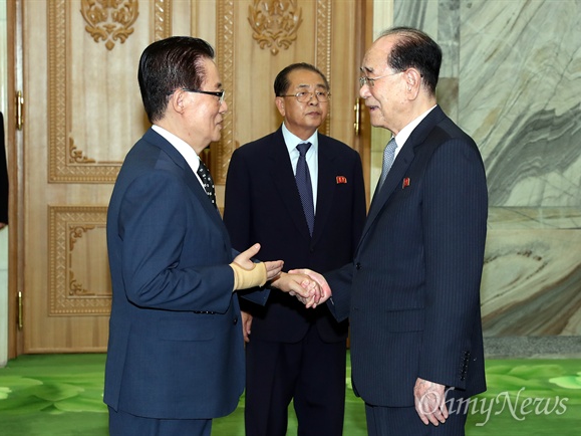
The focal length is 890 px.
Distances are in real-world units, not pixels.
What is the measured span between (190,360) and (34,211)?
4.19 m

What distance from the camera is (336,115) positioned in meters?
6.54

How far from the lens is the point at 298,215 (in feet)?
13.4

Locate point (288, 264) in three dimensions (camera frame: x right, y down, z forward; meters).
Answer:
(-0.01, 0.21, 4.04)

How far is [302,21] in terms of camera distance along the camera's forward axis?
647 cm

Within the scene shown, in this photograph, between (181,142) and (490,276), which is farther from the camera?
(490,276)

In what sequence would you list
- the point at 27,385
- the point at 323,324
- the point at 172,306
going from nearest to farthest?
the point at 172,306
the point at 323,324
the point at 27,385

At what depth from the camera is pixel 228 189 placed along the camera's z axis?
4132 millimetres

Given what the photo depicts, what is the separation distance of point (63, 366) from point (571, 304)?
3.70m

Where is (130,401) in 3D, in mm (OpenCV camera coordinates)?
(-460, 528, 2557)

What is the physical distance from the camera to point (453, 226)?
2525 mm

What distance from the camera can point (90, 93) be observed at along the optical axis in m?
6.41

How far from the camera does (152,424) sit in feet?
8.47

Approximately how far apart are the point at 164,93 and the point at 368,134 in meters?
3.90

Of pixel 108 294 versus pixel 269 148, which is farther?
pixel 108 294

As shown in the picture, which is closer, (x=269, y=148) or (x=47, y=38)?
(x=269, y=148)

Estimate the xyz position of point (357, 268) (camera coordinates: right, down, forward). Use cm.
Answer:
(22, 17, 289)

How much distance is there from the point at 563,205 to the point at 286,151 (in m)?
3.14

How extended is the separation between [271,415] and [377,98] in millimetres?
1760

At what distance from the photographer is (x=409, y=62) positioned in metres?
2.81

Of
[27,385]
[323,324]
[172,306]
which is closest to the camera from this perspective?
[172,306]

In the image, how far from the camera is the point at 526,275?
652 cm

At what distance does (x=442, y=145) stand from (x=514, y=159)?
4.06m
